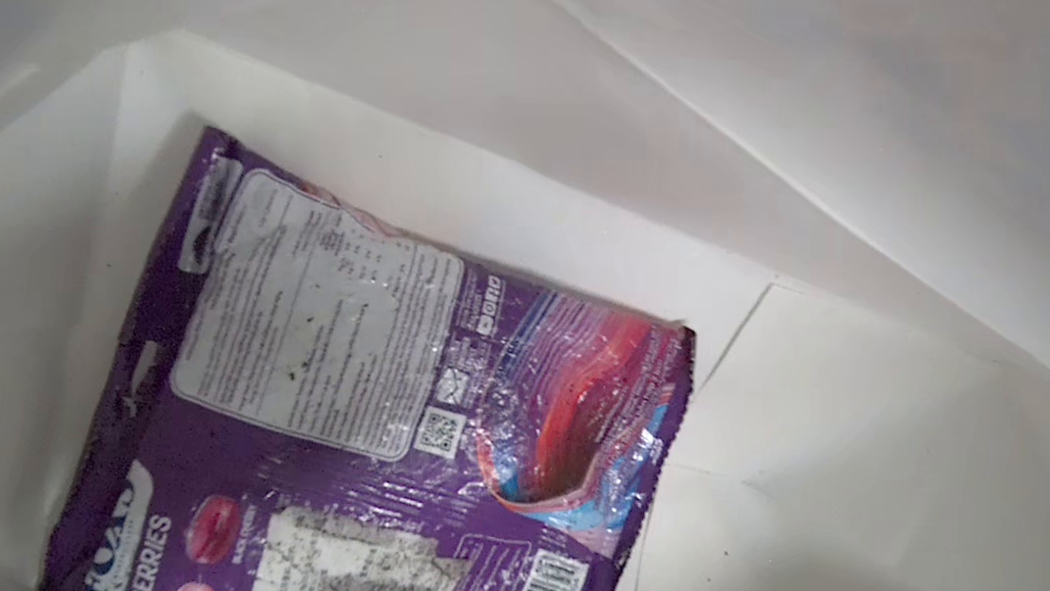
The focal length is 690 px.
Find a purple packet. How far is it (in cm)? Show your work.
Pixel: (383, 435)
Opposite edges: (109, 378), (621, 569)
Size in the image = sqrt((621 - 109)^2 + (569 - 378)^2) = 546 px
Real size ≈ 16.7 cm
Distance = focal length * real size / size in the image = 690 * 16.7 / 546 = 21.1 cm
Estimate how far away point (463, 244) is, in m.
0.22
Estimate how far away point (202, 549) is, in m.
0.20
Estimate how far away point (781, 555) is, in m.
0.25
